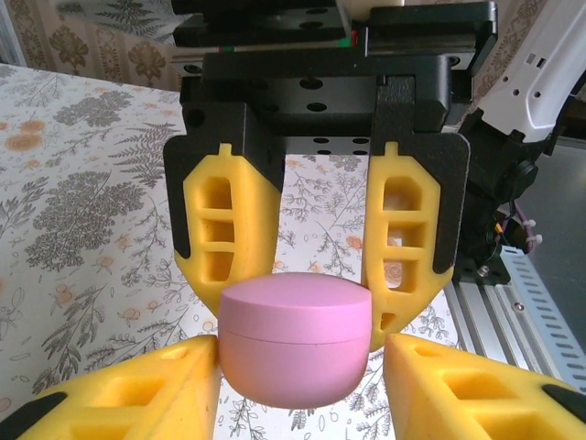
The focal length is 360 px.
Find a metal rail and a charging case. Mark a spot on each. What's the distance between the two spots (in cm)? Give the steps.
Metal rail: pixel (522, 293), depth ~ 40.2 cm
Charging case: pixel (295, 344), depth ~ 7.6 cm
Offset across the image ~ 26.4 cm
Depth offset = 40.2 - 7.6 = 32.6 cm
Straight-line distance = sqrt(offset across the image**2 + depth offset**2) = sqrt(26.4**2 + 32.6**2) = 41.9 cm
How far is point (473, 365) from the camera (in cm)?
7.1
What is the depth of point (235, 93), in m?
0.111
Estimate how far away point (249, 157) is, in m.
0.112
